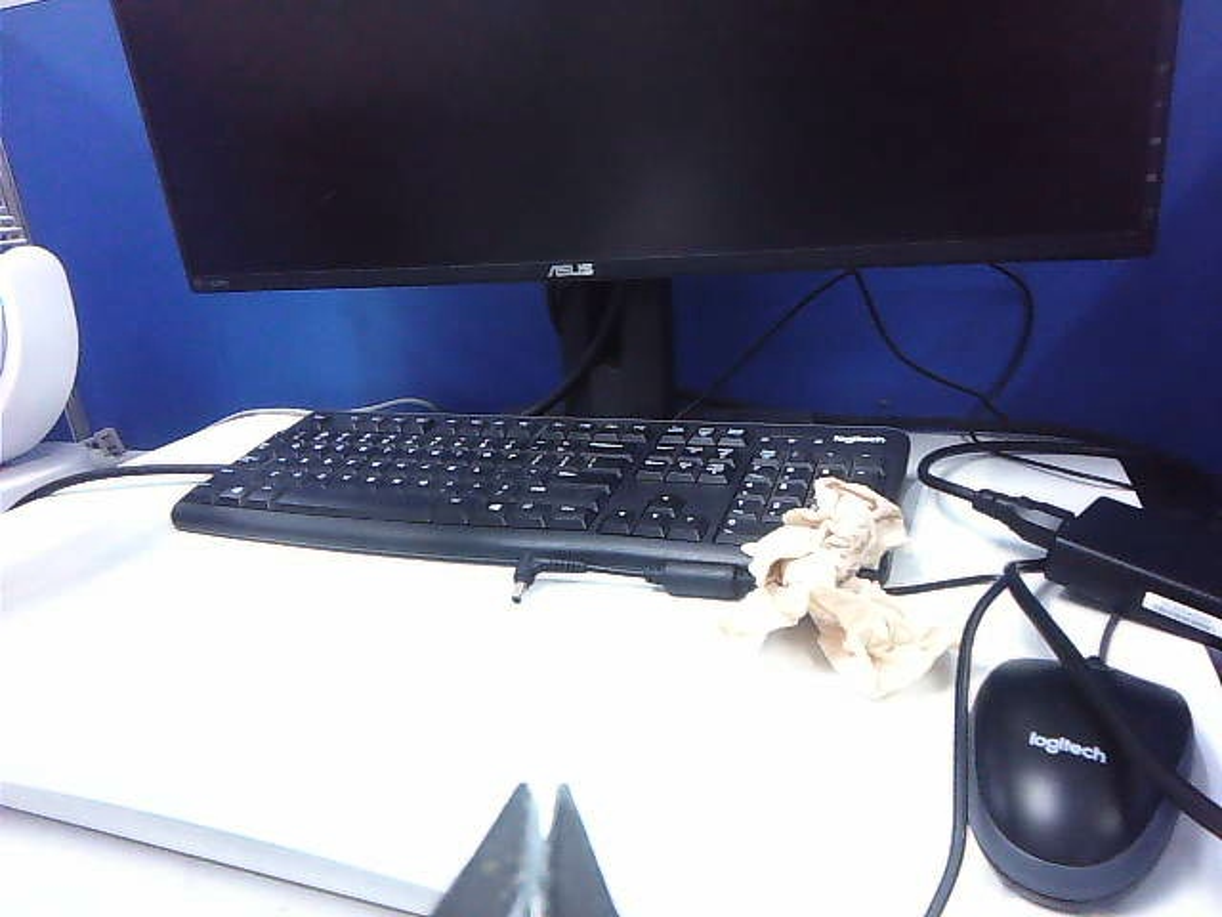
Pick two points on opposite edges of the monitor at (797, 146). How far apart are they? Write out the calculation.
Physical size ≈ 60.2 cm
Edge pixels: (151, 146), (1163, 146)
Apparent size = 1163 − 151 = 1012 px
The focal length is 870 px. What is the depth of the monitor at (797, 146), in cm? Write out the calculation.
Distance from the camera = focal length × physical size / apparent size = 870 × 60.2 / 1012 = 51.8 cm
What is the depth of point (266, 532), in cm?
52.0
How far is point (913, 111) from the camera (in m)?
0.426
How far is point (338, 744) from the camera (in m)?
0.336
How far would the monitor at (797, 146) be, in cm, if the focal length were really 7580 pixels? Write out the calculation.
Distance from the camera = focal length × physical size / apparent size = 7580 × 60.2 / 1012 = 450.9 cm
